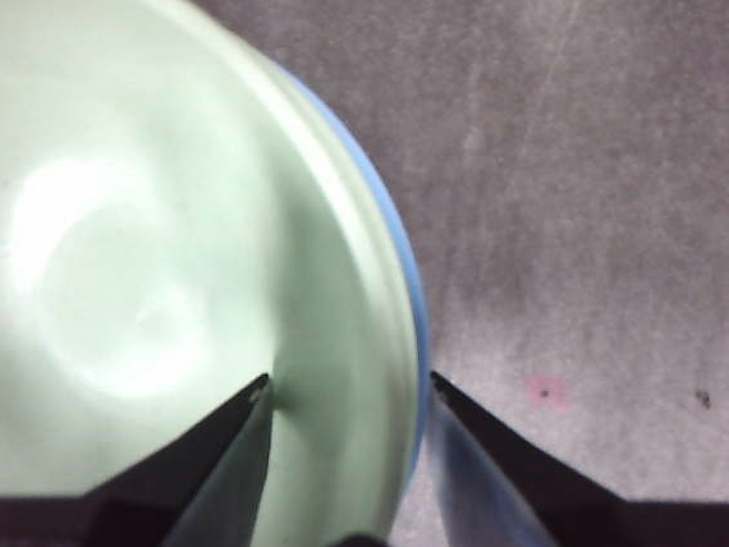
[request] How far into the scene is the top green bowl near [124, 266], counting from the camera? Answer in inches. No need to be exact.
[reply] 6 in
[request] quick check: the top green bowl near [124, 266] left or right of the tool tip
[reply] left
[request] Per the end effector's camera, does it need to go up or down to point at the top green bowl near [124, 266]?
[reply] up
